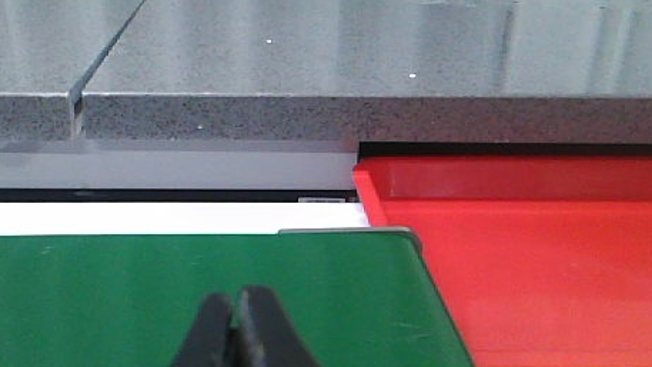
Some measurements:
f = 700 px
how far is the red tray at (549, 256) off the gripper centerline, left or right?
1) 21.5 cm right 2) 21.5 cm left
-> 1)
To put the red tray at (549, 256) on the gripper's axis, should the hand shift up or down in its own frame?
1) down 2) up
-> 1)
